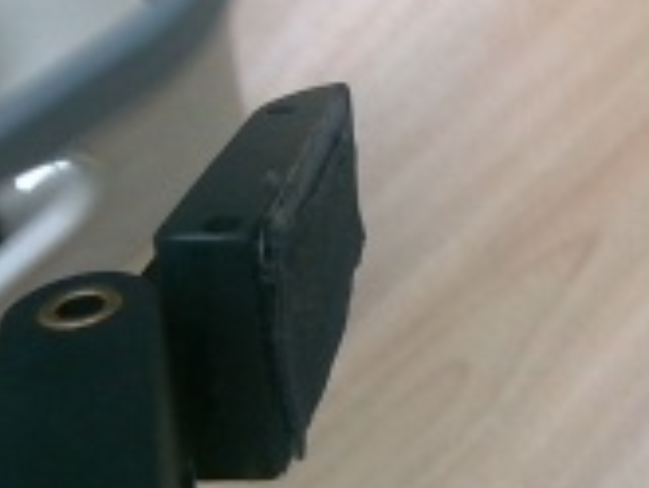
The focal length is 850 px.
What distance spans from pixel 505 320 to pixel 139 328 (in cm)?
14.9

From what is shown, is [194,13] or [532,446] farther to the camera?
[532,446]

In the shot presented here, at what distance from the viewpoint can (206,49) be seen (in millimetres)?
157

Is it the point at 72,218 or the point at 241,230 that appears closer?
the point at 241,230

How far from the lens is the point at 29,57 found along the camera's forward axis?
0.772 ft

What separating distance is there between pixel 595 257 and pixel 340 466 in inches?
3.20

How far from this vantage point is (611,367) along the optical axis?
0.679 feet

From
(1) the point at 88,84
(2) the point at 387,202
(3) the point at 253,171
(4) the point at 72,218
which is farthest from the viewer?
(2) the point at 387,202

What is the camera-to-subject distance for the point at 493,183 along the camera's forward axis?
0.224 m

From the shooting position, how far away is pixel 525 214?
220 millimetres

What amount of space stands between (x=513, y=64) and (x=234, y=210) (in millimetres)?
170

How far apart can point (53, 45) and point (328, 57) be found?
70mm

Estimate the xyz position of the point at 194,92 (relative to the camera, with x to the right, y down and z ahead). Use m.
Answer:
(-0.025, -0.030, 0.177)

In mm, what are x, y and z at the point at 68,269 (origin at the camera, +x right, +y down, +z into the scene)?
(-53, 5, 199)

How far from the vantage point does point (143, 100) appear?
5.92 inches

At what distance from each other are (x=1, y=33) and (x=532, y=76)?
14.0 centimetres

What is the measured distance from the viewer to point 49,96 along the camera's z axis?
139 mm

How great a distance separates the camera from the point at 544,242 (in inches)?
8.56

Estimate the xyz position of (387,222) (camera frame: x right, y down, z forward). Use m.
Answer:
(0.017, -0.006, 0.222)

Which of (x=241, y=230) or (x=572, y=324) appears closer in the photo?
(x=241, y=230)

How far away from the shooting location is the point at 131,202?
0.631 feet

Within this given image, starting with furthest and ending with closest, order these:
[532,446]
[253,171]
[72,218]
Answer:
[532,446] > [72,218] > [253,171]
